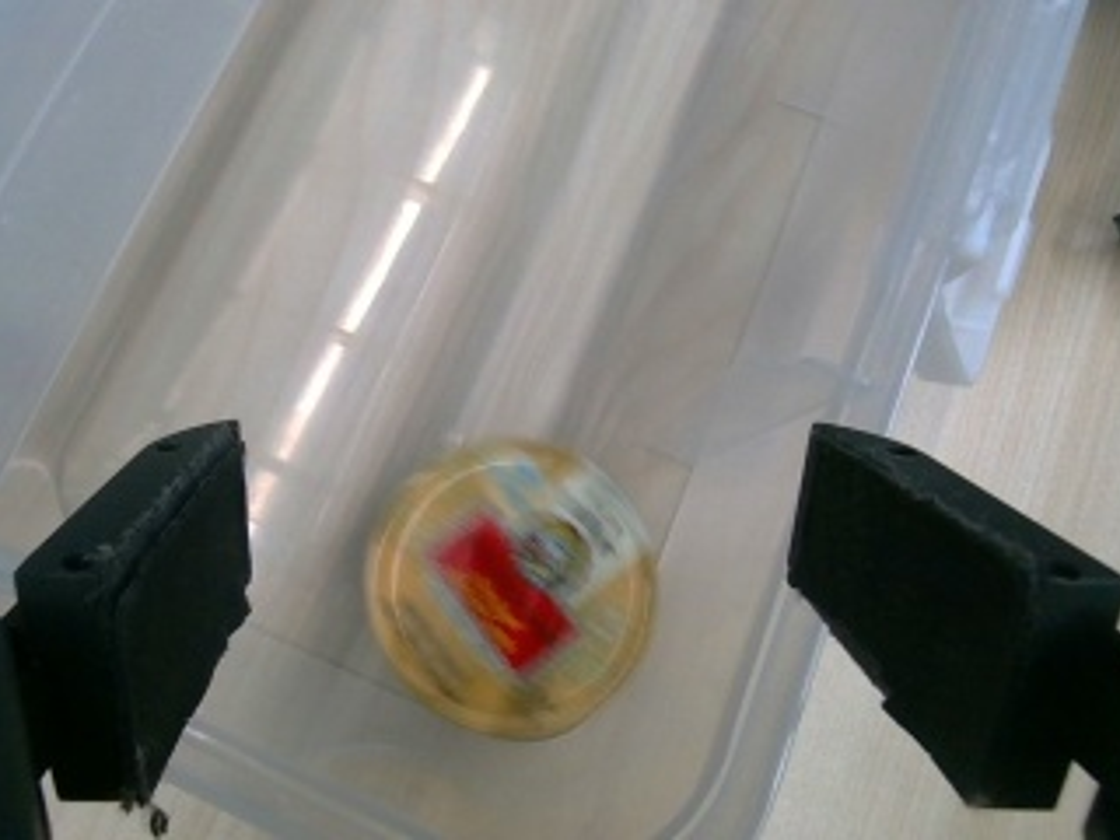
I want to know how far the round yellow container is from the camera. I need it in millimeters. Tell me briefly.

About 189 millimeters from the camera.

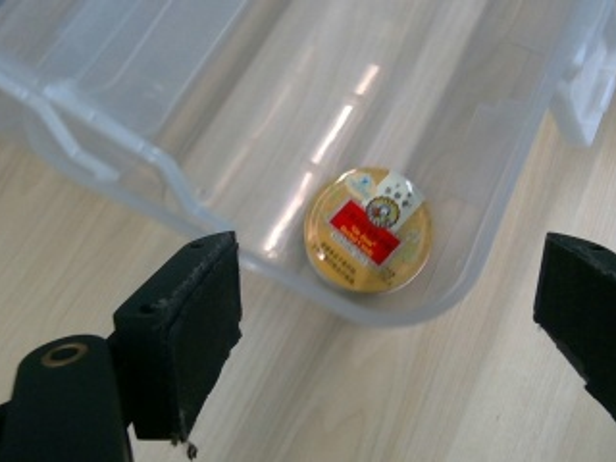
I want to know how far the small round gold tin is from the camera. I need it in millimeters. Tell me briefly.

About 223 millimeters from the camera.

